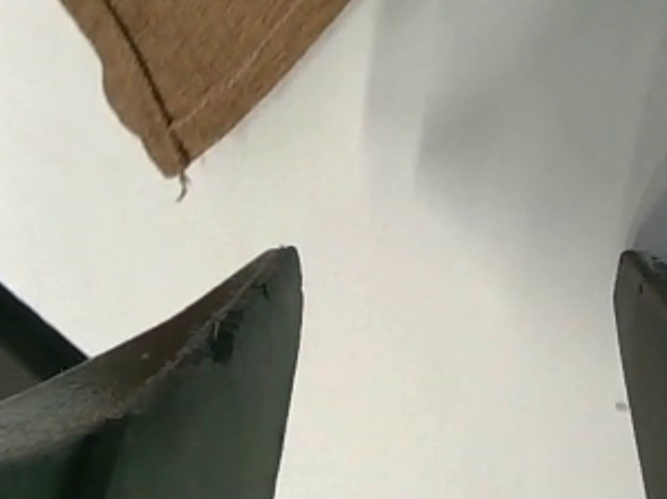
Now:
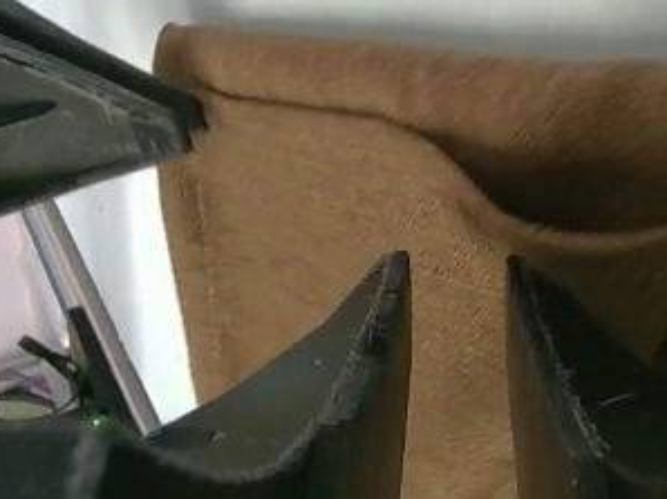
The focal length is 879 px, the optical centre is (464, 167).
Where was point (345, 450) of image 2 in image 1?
on the gripper
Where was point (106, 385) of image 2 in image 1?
out of view
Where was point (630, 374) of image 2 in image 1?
on the gripper
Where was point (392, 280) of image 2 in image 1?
on the gripper
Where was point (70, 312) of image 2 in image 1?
out of view
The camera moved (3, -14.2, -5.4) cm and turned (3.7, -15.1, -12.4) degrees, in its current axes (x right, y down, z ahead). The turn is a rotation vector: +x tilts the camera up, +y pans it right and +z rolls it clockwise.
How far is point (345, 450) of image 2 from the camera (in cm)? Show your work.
Same point in image 1: it moves with the camera, so can't triangulate
Estimated depth: about 6.9 cm
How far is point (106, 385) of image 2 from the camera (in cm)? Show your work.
Same point in image 1: out of view, so can't triangulate
Estimated depth: about 54.4 cm
